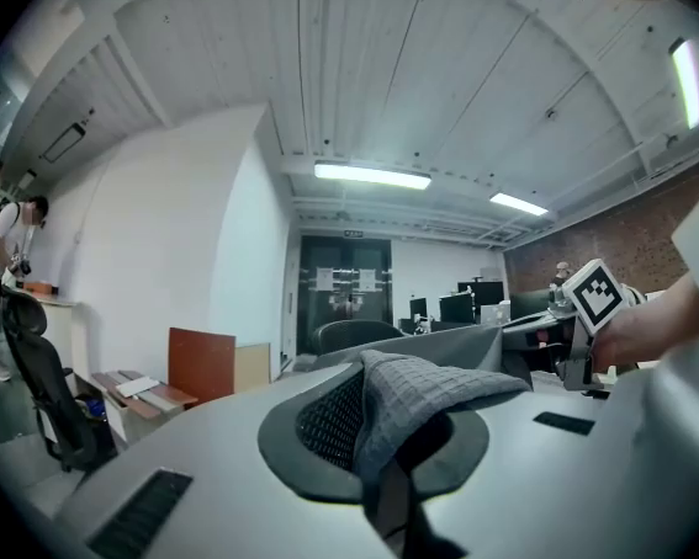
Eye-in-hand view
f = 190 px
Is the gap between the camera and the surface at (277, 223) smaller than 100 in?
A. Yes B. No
A

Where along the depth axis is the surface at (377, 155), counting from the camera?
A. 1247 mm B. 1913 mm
B

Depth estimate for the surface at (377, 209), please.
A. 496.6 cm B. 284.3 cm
B

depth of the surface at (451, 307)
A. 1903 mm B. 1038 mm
A

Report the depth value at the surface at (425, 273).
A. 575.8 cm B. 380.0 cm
B

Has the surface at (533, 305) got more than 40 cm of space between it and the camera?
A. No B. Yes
B

